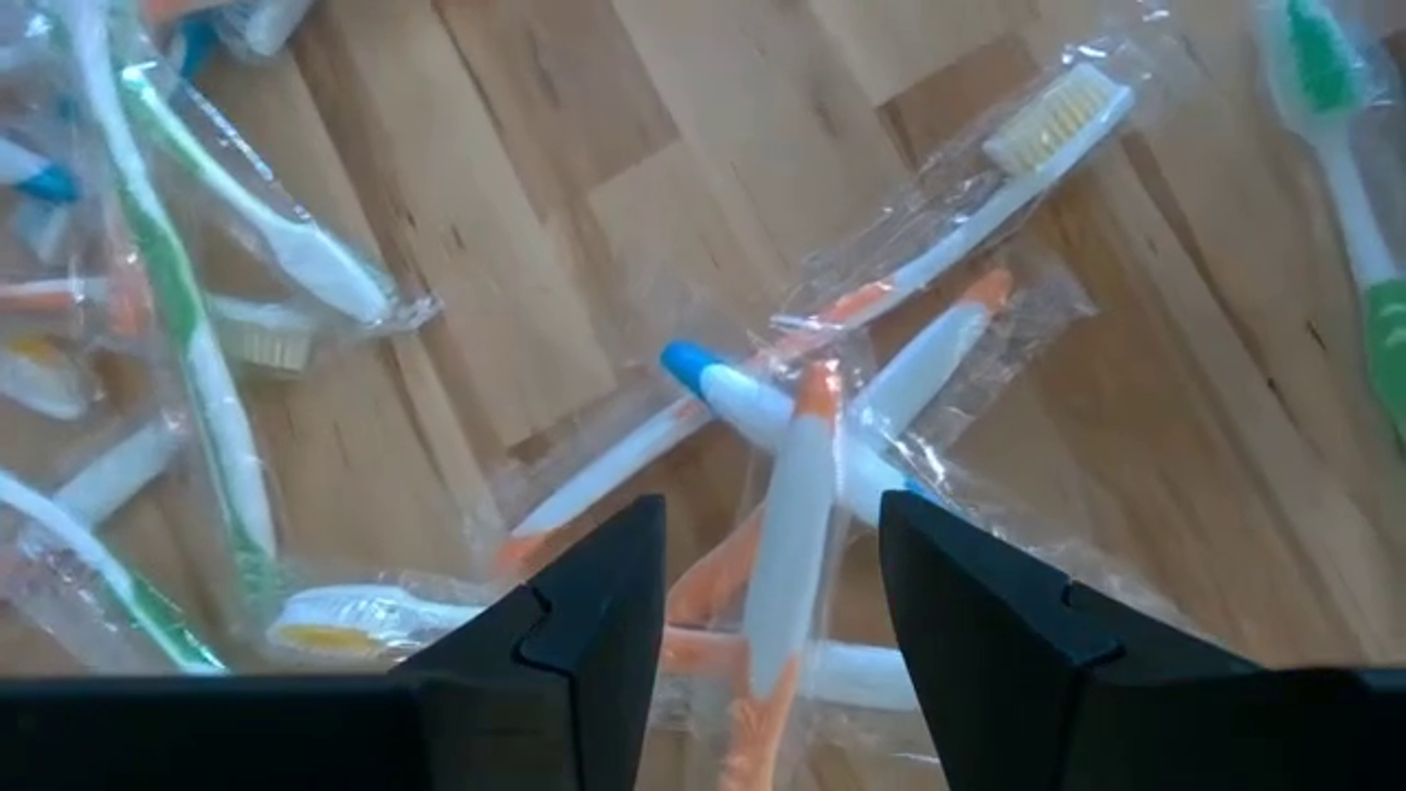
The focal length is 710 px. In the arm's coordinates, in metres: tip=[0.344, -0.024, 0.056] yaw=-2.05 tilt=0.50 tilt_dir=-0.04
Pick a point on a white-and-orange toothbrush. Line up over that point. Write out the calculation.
White-and-orange toothbrush: pixel (796, 495)
Where the gripper would land: (814, 502)
Offset right in the picture ~ -0.004 m
Offset up in the picture ~ 0.001 m
Picture right, in the arm's axes = (cos(yaw), sin(yaw)) = (cos(-2.05), sin(-2.05)) = (-0.461, -0.887)
Picture up, in the arm's axes = (-sin(yaw), cos(yaw)) = (0.887, -0.461)
Move = offset right * picture right + offset up * picture up = -0.004 * (-0.461, -0.887) + 0.001 * (0.887, -0.461) = (0.003, 0.003) m
Goal = tip + move = (0.344, -0.024) + (0.003, 0.003) = (0.347, -0.021) m
Distance to move = sqrt(0.003**2 + 0.003**2) = 0.004 m
Lined up already (within 0.02 m)? 0.004 < 0.02, so yes
